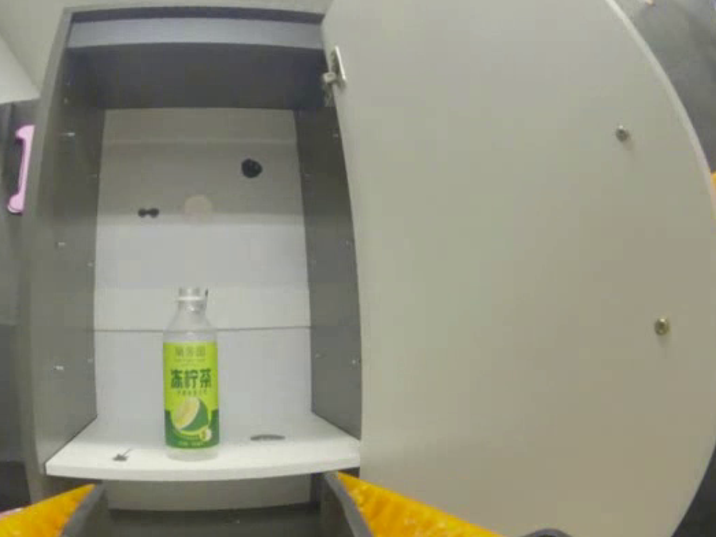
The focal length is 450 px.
**How far is the white shelf at (200, 458) from where the picture was taken? I need it in metres. No need to be exact.**
0.41 m

**The cabinet at (186, 237) — depth? I need it in metres. No need to be exact.**
0.67 m

**what depth is the door at (522, 250) at
I need it in metres. No need to be exact.**
0.25 m

**How far does pixel (67, 217) lie from the point of view of this shot? I need it in metres. No need to be exact.**
0.45 m

**whats closer to the camera the bottle at (190, 373) or pixel (259, 493)**
the bottle at (190, 373)

**From the bottle at (190, 373), how far is pixel (174, 428)? I need it in metres. No need to be exact.**
0.07 m

